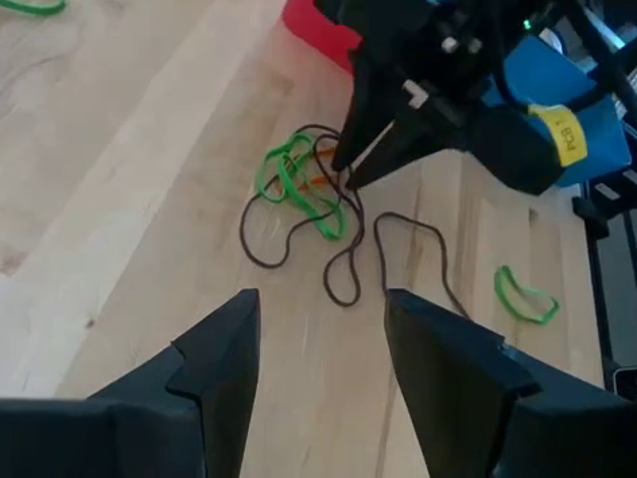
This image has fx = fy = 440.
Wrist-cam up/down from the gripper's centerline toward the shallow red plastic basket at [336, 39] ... up
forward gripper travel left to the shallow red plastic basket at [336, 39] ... 33.9 cm
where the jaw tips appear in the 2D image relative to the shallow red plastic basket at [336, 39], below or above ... below
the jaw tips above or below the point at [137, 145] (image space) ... below
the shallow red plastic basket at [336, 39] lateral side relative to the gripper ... right
